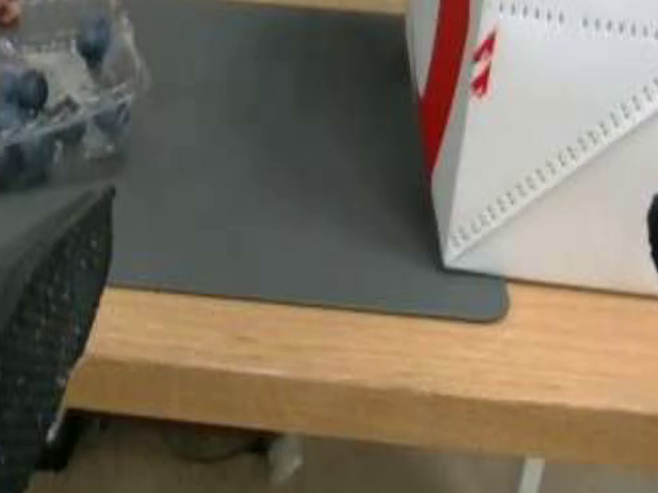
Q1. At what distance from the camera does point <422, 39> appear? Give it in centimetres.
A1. 35.1

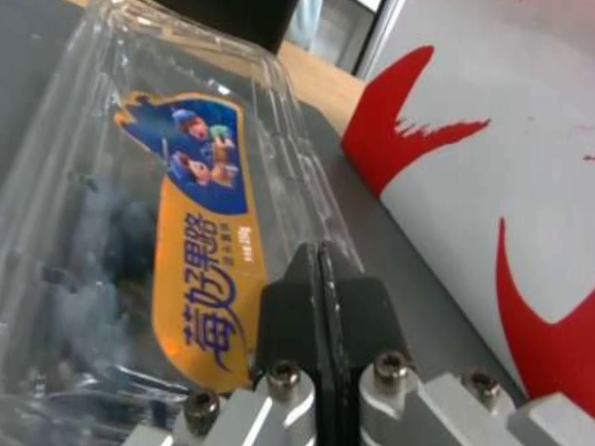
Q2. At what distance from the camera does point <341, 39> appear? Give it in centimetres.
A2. 327.2

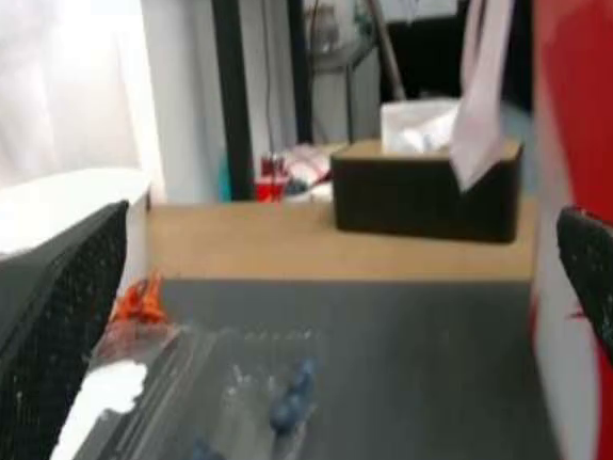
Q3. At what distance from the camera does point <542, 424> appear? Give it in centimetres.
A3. 36.5

